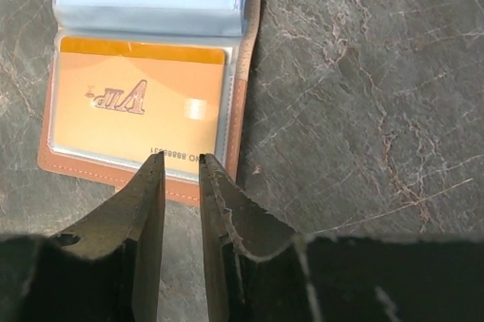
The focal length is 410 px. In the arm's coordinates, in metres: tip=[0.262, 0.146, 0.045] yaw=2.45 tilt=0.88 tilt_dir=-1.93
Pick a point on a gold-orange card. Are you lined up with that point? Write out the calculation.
Gold-orange card: pixel (138, 89)
Where the gripper would land, going straight down: (205, 150)
Gap right in the image ≈ -0.032 m
Gap up in the image ≈ 0.025 m
Image right, in the arm's axes = (cos(yaw), sin(yaw)) = (cos(2.45), sin(2.45)) = (-0.770, 0.638)
Image up, in the arm's axes = (-sin(yaw), cos(yaw)) = (-0.638, -0.770)
Move = gap right * image right + gap up * image up = -0.032 * (-0.770, 0.638) + 0.025 * (-0.638, -0.770) = (0.009, -0.040) m
New position = tip + move = (0.262, 0.146) + (0.009, -0.040) = (0.271, 0.106) m
Length of the move = sqrt(0.009^2 + (-0.040)^2) = 0.041 m
Lined up (within 0.02 m)? 0.041 >= 0.02, so no
